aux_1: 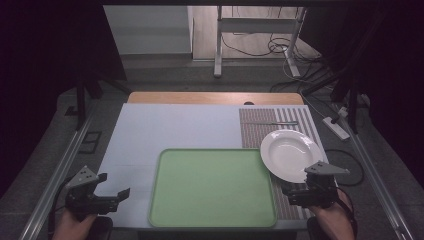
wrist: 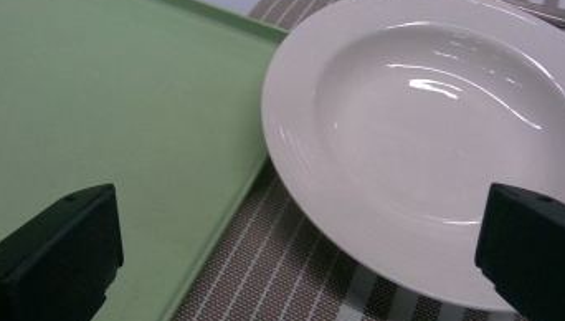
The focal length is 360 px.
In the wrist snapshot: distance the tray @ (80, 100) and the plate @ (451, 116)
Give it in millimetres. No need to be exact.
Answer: 249 mm
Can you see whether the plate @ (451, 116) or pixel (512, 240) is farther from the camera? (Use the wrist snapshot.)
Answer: the plate @ (451, 116)
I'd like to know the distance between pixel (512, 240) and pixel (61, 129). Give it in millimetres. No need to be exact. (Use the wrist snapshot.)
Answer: 246 mm
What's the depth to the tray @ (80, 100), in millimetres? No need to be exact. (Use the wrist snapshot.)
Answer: 240 mm
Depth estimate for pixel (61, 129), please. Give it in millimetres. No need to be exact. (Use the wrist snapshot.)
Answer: 227 mm
